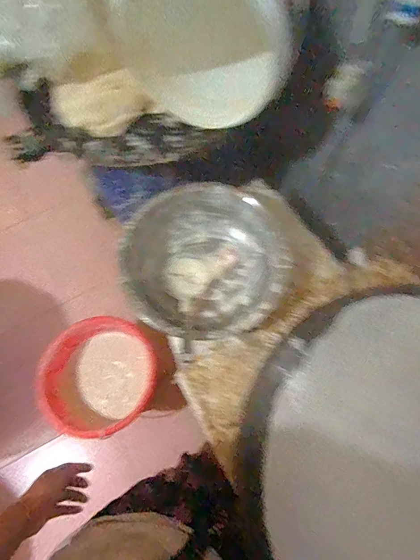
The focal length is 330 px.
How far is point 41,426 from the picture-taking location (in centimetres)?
129.8

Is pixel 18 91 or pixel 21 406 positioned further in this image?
pixel 21 406

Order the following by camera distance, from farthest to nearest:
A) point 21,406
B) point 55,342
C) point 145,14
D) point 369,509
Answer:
point 21,406 > point 55,342 > point 145,14 > point 369,509

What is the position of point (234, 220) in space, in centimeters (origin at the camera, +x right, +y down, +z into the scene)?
(6.6, -16.2, 89.6)

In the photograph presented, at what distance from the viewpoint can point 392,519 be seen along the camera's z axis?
49.2 cm

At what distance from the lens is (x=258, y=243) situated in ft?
2.90

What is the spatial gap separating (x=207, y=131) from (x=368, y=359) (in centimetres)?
61.7

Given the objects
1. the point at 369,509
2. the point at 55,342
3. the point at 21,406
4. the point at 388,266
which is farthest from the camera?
the point at 21,406

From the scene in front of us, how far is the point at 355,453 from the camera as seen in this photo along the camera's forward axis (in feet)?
1.80

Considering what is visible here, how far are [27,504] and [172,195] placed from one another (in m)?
0.69

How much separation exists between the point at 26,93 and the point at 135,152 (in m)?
0.31

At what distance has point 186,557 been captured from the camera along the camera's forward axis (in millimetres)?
427

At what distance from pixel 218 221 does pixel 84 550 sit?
722mm

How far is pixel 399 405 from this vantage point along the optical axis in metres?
0.53

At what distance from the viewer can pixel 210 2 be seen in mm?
743

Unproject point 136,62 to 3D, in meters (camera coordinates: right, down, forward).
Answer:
(-0.183, -0.540, 0.821)

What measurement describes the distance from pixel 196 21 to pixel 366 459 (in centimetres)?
96.5

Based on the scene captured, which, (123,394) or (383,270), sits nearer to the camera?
(383,270)

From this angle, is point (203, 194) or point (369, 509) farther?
point (203, 194)

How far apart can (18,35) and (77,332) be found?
85.9cm

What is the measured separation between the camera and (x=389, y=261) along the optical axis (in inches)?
33.52

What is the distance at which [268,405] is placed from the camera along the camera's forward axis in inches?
19.25

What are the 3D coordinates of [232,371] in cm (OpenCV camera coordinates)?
(5.4, 22.1, 79.4)
